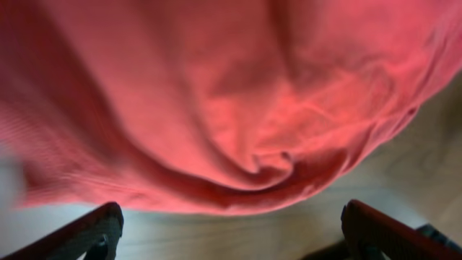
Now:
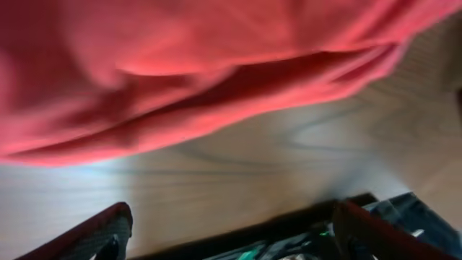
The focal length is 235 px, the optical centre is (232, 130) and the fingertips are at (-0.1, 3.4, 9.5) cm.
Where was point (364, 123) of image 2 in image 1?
[382, 165]
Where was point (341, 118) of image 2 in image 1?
[364, 163]
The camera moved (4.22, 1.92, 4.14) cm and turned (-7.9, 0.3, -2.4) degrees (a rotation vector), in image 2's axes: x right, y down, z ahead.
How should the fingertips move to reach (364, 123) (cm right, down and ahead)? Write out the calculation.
Same point in image 1: (382, 165)
Lens distortion: small
With the camera's turn undone = (382, 165) rotated by (7.9, -0.3, 2.4) degrees = (377, 138)
Shift in y = 138 − 123 = 15 px
Pixels from centre = 138 − 130 = 8 px
Depth = (focal length × move down − pixels from centre × move ahead) / shift = (235 × 1.92 − 8 × 4.14) / 15 = (451.2 − 33.12) / 15 = 418.08 / 15 = 27.9 cm
Right of the camera = (x − centre x) × depth / focal length = (364 − 232) × 27.9 / 235 = 15.7 cm
Down from the camera = (y − centre y) × depth / focal length = (123 − 130) × 27.9 / 235 = -0.8 cm
From the fingertips = (right, down, depth) − fingertips = (15.7, -0.8, 27.9) − (-0.1, 3.4, 9.5) = (15.8, -4.2, 18.4) cm
Between the fingers? no
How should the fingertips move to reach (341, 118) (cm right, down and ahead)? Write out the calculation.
Same point in image 1: (364, 163)
Lens distortion: small
With the camera's turn undone = (364, 163) rotated by (7.9, -0.3, 2.4) degrees = (360, 136)
Shift in x = 360 − 341 = 19 px
Pixels from centre = 360 − 232 = 128 px
Depth = (focal length × move right − pixels from centre × move ahead) / shift = (235 × 4.22 − 128 × 4.14) / 19 = (991.7 − 529.92) / 19 = 461.78 / 19 = 24.3 cm
Right of the camera = (x − centre x) × depth / focal length = (341 − 232) × 24.3 / 235 = 11.3 cm
Down from the camera = (y − centre y) × depth / focal length = (118 − 130) × 24.3 / 235 = -1.2 cm
From the fingertips = (right, down, depth) − fingertips = (11.3, -1.2, 24.3) − (-0.1, 3.4, 9.5) = (11.4, -4.6, 14.8) cm
Between the fingers? no
